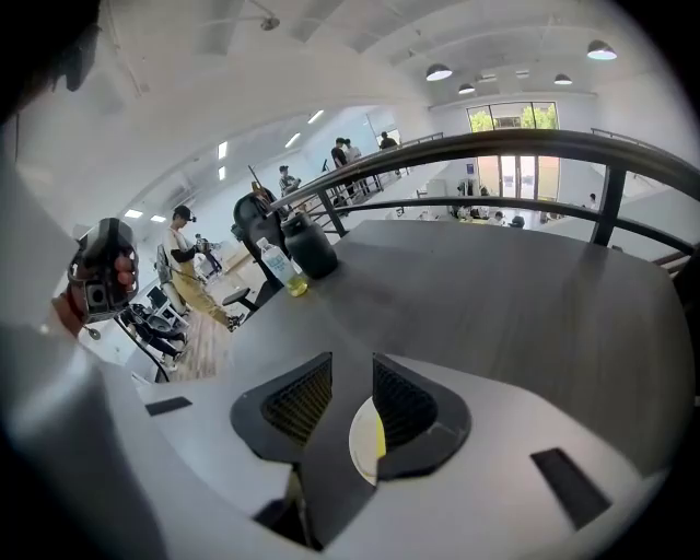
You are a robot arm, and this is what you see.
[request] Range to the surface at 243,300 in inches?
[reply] 37.8 inches
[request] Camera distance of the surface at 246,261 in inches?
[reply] 57.7 inches
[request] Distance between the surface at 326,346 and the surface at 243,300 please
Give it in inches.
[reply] 35.0 inches
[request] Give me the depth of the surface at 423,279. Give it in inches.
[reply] 14.7 inches
